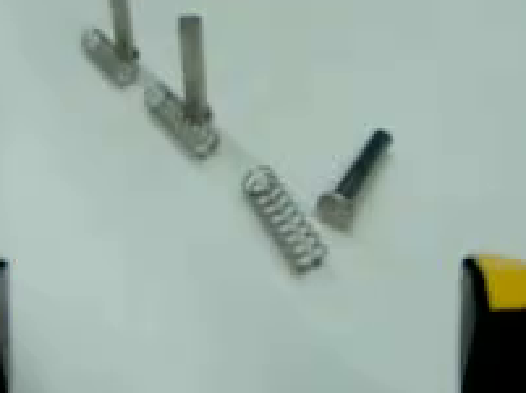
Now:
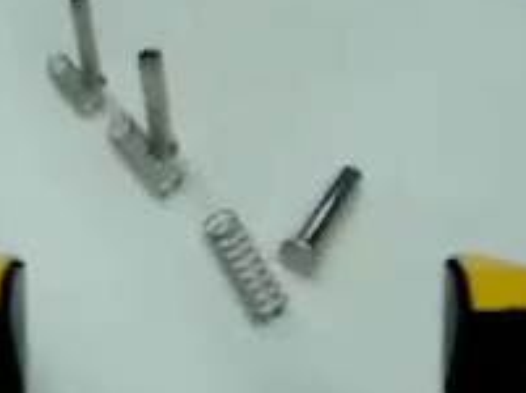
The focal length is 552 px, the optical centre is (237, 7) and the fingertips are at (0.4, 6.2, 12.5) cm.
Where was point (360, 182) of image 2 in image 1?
[390, 146]
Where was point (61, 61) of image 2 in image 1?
[95, 35]
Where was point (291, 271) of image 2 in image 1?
[328, 224]
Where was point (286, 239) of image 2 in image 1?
[323, 194]
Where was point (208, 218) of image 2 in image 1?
[245, 176]
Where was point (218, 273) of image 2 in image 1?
[256, 228]
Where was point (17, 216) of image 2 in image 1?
[46, 187]
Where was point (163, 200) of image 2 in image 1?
[200, 161]
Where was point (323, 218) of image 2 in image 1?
[357, 176]
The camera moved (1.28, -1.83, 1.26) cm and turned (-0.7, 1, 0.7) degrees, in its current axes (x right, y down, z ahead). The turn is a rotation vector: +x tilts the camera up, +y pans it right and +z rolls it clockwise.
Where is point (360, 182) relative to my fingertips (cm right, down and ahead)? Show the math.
Match in image 1: (390, 146)
Lens distortion: large, but it has little effect on this depth
Without the rotation = (390, 146) rotated by (0.7, -1, -0.7) degrees = (381, 136)
Disparity in y = 136 − 182 = -46 px
Pixels from centre = 136 − 7 = 129 px
Depth = (focal length × move down − pixels from centre × move ahead) ÷ disparity = (552 × (-1.83) − 129 × 1.26) ÷ (-46) = (-1010.16 − 162.54) ÷ (-46) = -1172.7 ÷ (-46) = 25.5 cm
Right of the camera ≈ 6.0 cm
Down from the camera ≈ 8.5 cm
Offset = (right, down, depth) − fingertips = (6.0, 8.5, 25.5) − (0.4, 6.2, 12.5) = (5.6, 2.3, 13.0) cm
If I closed now, would that point be between the fingertips? no
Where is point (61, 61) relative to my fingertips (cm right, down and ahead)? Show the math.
Match in image 1: (95, 35)
Lens distortion: small
Without the rotation = (95, 35) rotated by (0.7, -1, -0.7) degrees = (85, 30)
Disparity in y = 30 − 61 = -31 px
Pixels from centre = 30 − 7 = 23 px
Depth = (focal length × move down − pixels from centre × move ahead) ÷ disparity = (552 × (-1.83) − 23 × 1.26) ÷ (-31) = (-1010.16 − 28.98) ÷ (-31) = -1039.14 ÷ (-31) = 33.5 cm
Right of the camera ≈ -11.1 cm
Down from the camera ≈ 3.4 cm
Offset = (right, down, depth) − fingertips = (-11.1, 3.4, 33.5) − (0.4, 6.2, 12.5) = (-11.5, -2.8, 21.0) cm
If I closed now, would that point be between the fingertips? no
